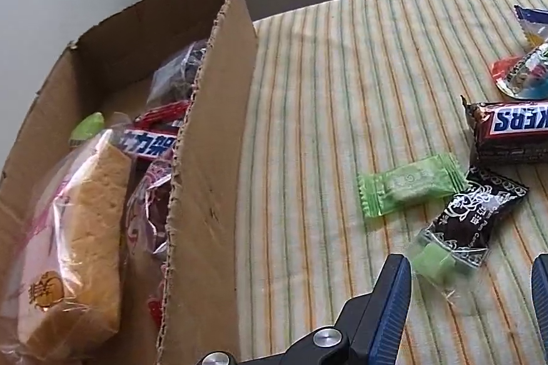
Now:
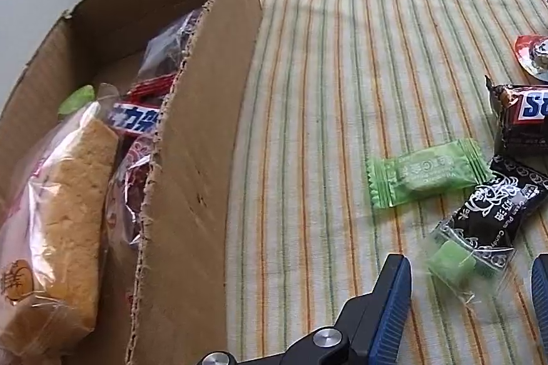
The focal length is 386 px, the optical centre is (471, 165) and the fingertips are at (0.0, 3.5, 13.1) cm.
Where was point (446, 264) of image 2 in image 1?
[428, 263]
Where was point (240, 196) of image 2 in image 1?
[246, 210]
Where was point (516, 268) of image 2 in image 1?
[490, 266]
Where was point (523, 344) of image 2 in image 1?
[499, 332]
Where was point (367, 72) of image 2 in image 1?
[356, 95]
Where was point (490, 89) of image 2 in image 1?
[465, 107]
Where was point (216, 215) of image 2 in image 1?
[225, 228]
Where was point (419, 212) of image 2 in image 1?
[404, 219]
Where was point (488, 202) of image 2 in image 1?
[464, 208]
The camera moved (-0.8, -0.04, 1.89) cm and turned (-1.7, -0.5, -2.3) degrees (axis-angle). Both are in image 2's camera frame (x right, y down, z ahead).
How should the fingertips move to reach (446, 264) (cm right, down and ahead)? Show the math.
In image 1: (428, 263)
Lens distortion: small
Corrected for the turn = (428, 263) rotated by (1.7, 0.5, 2.3) degrees = (428, 249)
Parallax in x = 428 - 446 = -18 px
Pixels from centre = 428 - 471 = -43 px
Depth = (focal length · move right - pixels from centre · move ahead) / parallax = (386 · (-0.8) - (-43) · 1.89) / (-18) = (-308.8 - (-81.27)) / (-18) = -227.53 / (-18) = 12.6 cm
Right of the camera = (x - centre x) · depth / focal length = (446 - 471) · 12.6 / 386 = -0.8 cm
Down from the camera = (y - centre y) · depth / focal length = (264 - 165) · 12.6 / 386 = 3.2 cm
Offset = (right, down, depth) - fingertips = (-0.8, 3.2, 12.6) - (0.0, 3.5, 13.1) = (-0.8, -0.3, -0.5) cm
Would the fingertips close on that exact spot? yes
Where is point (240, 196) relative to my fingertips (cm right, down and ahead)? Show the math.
In image 1: (246, 210)
Lens distortion: too large to triangulate
Depth by eye ≈ 14.1 cm
Right of the camera ≈ -9.7 cm
Down from the camera ≈ 1.3 cm
Offset = (right, down, depth) - fingertips = (-9.7, 1.3, 14.1) - (0.0, 3.5, 13.1) = (-9.7, -2.2, 1.0) cm
Would the fingertips close on that exact spot? no
